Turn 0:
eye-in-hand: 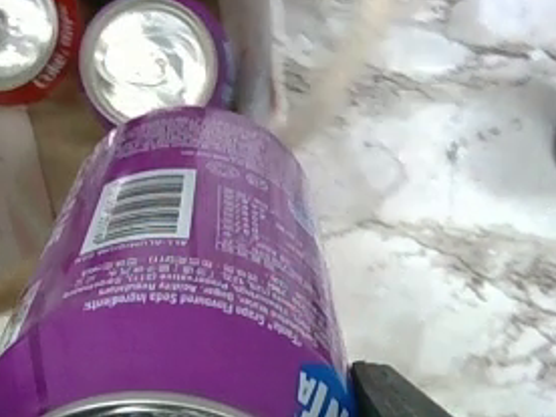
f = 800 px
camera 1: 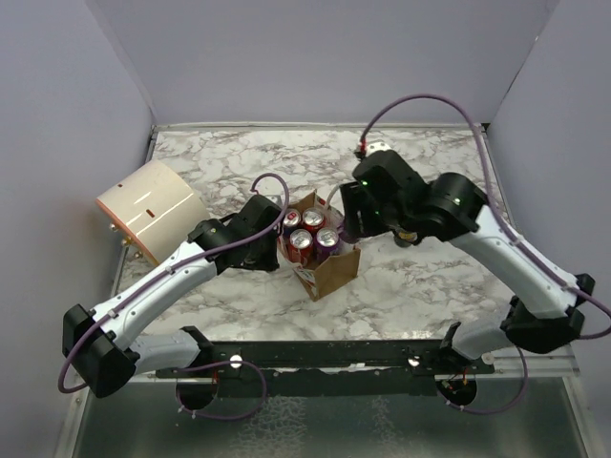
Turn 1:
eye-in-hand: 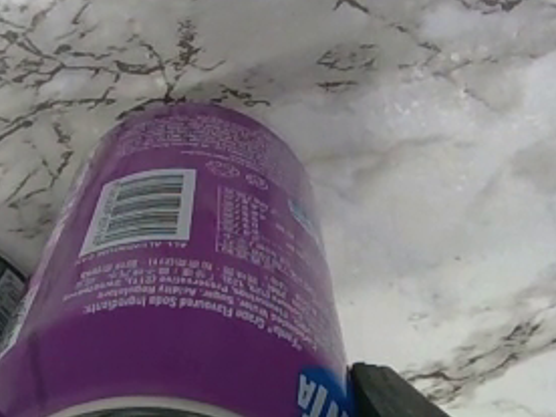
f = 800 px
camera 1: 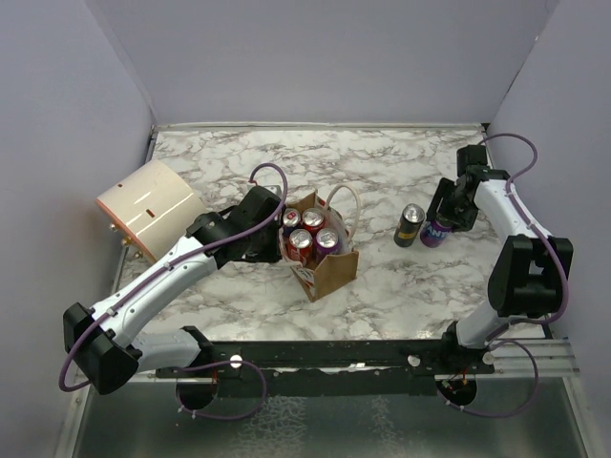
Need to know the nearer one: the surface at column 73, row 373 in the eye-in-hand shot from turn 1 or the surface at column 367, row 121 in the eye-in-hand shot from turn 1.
It looks like the surface at column 73, row 373 in the eye-in-hand shot from turn 1 is nearer.

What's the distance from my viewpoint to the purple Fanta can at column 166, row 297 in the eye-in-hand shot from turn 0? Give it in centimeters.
I'd say 12 cm.

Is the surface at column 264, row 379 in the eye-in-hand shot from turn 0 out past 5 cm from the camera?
yep

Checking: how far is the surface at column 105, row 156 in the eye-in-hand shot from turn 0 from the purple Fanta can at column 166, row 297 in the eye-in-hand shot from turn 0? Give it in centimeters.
Just about 7 cm.

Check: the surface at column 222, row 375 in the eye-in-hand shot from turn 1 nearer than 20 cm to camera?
yep

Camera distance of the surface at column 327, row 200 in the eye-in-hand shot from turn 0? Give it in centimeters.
Around 44 cm.

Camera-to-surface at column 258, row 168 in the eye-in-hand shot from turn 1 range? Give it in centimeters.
The camera is 16 cm from the surface at column 258, row 168 in the eye-in-hand shot from turn 1.

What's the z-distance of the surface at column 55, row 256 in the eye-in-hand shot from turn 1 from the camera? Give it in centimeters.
13 cm or so.

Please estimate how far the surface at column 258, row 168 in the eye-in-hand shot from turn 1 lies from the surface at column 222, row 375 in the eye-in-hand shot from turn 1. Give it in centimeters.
Looks like 7 cm.

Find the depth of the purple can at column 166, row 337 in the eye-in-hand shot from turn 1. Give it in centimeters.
I'd say 11 cm.

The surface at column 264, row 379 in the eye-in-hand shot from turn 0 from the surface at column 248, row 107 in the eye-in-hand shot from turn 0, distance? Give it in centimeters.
Best guess: 24 cm.

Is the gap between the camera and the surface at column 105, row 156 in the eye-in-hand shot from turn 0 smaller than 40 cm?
yep

